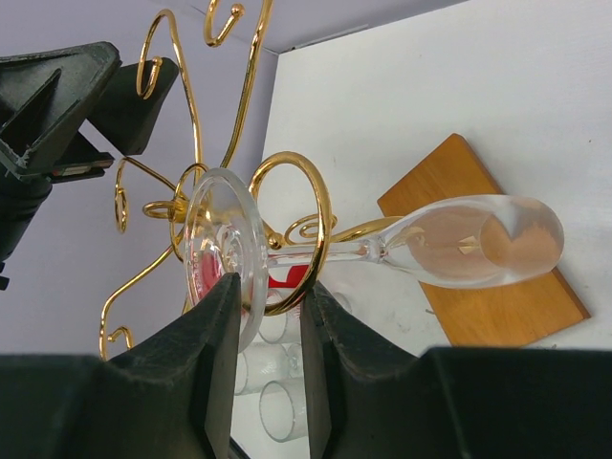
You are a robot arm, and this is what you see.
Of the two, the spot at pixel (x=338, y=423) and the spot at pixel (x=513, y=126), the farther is the spot at pixel (x=513, y=126).
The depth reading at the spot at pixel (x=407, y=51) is 53.4 centimetres.
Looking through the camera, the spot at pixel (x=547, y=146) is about 39.9 centimetres away.
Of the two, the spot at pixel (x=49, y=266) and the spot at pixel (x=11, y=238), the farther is the spot at pixel (x=49, y=266).
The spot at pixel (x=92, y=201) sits 59.6 centimetres from the camera.
